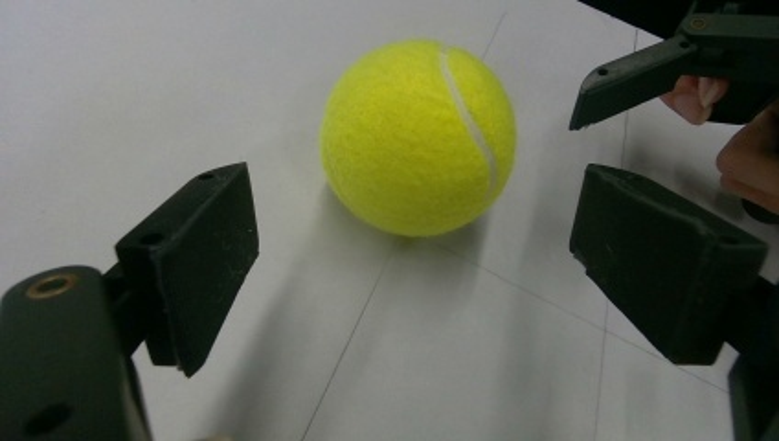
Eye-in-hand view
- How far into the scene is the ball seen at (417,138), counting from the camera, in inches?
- 4.4 inches
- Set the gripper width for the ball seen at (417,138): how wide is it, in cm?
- 6.1 centimeters
